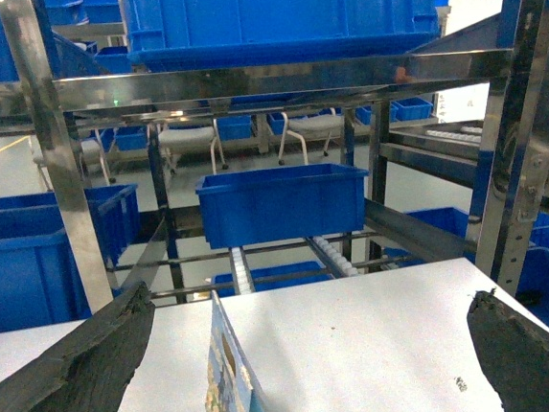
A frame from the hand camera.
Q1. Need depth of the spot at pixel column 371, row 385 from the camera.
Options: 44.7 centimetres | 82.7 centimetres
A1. 44.7 centimetres

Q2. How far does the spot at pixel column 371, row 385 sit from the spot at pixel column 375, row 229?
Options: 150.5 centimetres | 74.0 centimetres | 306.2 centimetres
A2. 74.0 centimetres

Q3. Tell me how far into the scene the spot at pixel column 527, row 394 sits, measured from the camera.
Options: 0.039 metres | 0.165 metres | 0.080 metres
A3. 0.080 metres

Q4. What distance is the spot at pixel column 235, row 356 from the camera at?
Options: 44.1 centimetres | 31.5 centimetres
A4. 31.5 centimetres

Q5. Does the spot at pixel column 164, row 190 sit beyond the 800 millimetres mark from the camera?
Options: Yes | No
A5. Yes

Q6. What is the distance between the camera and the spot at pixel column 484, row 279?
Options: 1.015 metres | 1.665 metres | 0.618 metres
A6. 0.618 metres

